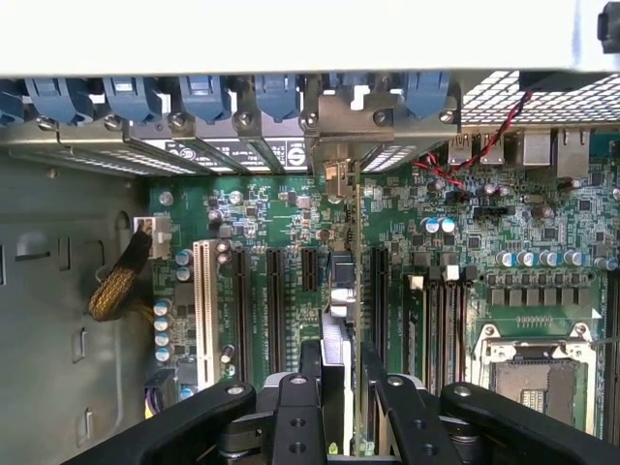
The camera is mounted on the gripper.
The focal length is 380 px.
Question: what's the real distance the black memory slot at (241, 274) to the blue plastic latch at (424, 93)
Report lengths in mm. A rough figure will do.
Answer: 149

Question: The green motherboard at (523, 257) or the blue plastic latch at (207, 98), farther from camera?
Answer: green motherboard

